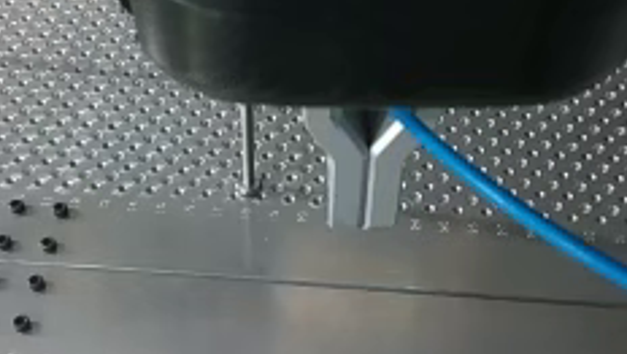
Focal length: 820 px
How far is the spot at <36, 125> from where the picture was taken? Reply in plain English.
Answer: The estimated depth of the spot at <36, 125> from the camera is 0.625 m.
From this vantage point, how far off is the spot at <212, 136>? Reply in plain English.
Answer: Measured from the camera, the spot at <212, 136> is 0.624 m away.
Tell me the distance from the viewpoint to the spot at <590, 166>. Reply in plain English.
Answer: The distance between the lens and the spot at <590, 166> is 0.618 m.
Guess how far the spot at <533, 274> is from the lens. Reply in plain English.
Answer: The scene depth at the spot at <533, 274> is 0.553 m.
Estimate the camera's range to the spot at <82, 336>. Reply in plain English.
Answer: The estimated depth of the spot at <82, 336> from the camera is 0.510 m.
Tell me how far into the scene the spot at <239, 174> sits, measured from the camera. Reply in plain English.
Answer: The spot at <239, 174> sits 0.602 m from the camera.
How far does the camera sit from the spot at <485, 136>? Reply in plain English.
Answer: From where the picture was taken, the spot at <485, 136> is about 0.635 m away.
For the log: distance between the spot at <82, 336> and the spot at <590, 166>? Reply in plain English.
Answer: The distance from the spot at <82, 336> to the spot at <590, 166> is 0.382 m.
